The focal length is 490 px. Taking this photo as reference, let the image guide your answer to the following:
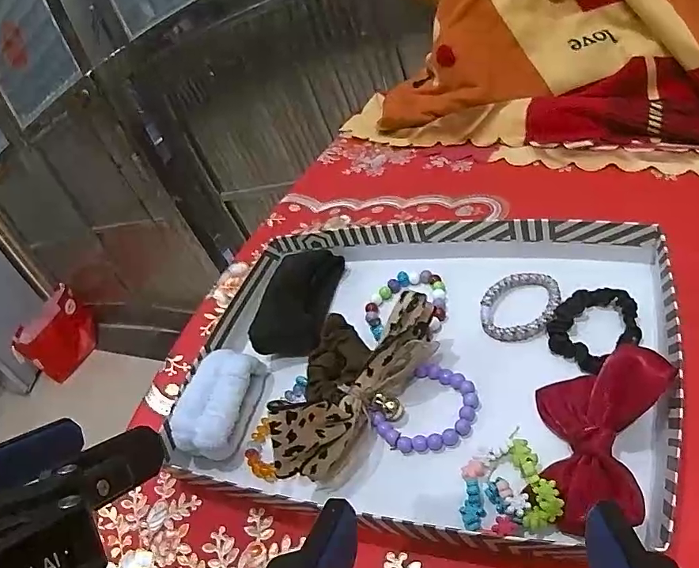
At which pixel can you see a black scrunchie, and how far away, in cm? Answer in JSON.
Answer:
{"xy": [590, 319], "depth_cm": 29.5}

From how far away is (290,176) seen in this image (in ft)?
3.776

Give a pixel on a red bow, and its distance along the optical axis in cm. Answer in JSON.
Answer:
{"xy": [598, 422], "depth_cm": 22.1}

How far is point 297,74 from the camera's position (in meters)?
0.929

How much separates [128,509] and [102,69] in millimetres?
1093

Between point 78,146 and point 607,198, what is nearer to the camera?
point 607,198

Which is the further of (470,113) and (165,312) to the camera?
(165,312)

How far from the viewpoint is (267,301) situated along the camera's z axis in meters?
0.379

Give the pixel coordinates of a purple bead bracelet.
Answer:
(440,407)

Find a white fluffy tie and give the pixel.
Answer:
[219, 407]

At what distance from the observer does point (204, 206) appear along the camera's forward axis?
1.334 meters

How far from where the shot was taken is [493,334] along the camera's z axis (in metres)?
0.313

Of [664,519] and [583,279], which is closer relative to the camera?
[664,519]

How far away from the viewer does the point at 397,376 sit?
29.9 centimetres

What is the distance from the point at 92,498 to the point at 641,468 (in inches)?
9.88

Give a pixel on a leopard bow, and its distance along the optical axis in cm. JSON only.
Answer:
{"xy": [348, 415], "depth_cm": 28.1}

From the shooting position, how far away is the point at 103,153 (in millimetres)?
1246

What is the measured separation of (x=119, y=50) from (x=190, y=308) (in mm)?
1002

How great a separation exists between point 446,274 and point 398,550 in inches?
8.44

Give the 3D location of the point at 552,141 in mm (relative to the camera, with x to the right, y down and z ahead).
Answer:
(203, -159, 471)

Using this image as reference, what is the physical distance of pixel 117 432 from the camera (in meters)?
1.727

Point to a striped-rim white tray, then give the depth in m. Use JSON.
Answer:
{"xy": [459, 232], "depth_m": 0.369}

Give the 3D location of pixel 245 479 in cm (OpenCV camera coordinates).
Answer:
(-7.6, 12.8, 31.0)
